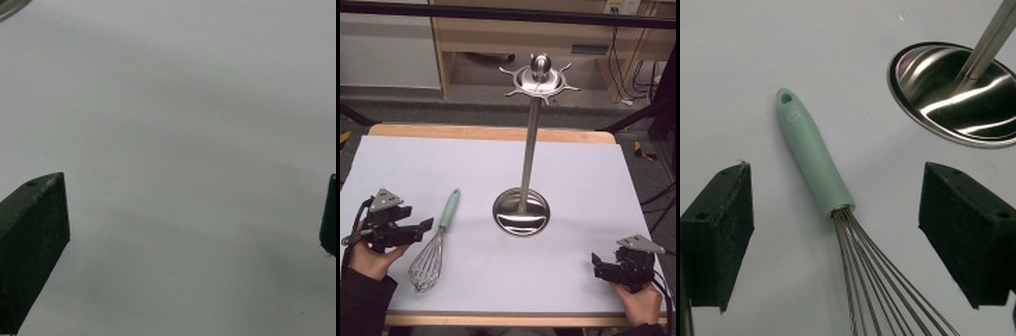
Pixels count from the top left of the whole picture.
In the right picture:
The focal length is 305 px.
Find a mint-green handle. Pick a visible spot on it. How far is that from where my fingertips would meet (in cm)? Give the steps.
Where the fingertips would meet: at (832, 188), depth: about 11.4 cm
Mint-green handle: at (811, 154), depth: about 21.4 cm
Ahead = object depth - fingertip depth = 21.4 - 11.4 = 10.0 cm
Right of the fingertips: about -0.6 cm
Down from the fingertips: about -1.7 cm
Straight-line distance = sqrt(ahead^2 + right^2 + down^2) = sqrt(10.0^2 + (-0.6)^2 + (-1.7)^2) = 10.2 cm
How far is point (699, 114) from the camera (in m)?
0.255
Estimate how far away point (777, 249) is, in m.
0.197
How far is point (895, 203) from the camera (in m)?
0.225
